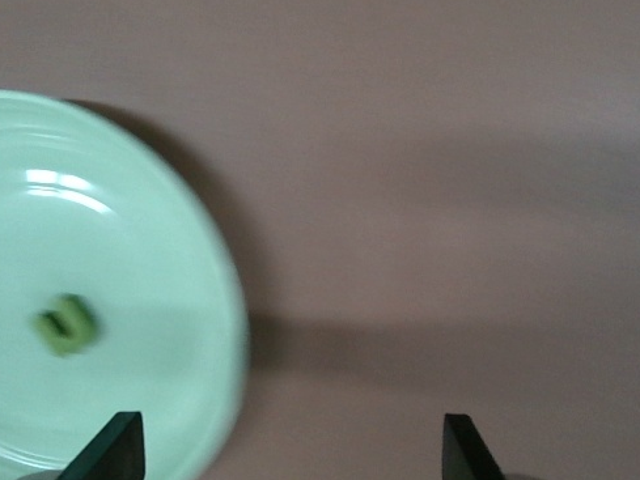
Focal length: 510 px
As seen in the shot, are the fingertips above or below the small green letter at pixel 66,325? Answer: In the shot, the fingertips are below the small green letter at pixel 66,325.
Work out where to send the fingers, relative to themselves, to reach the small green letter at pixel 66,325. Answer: Travel 4.3in left, 0.9in up and 2.7in forward.
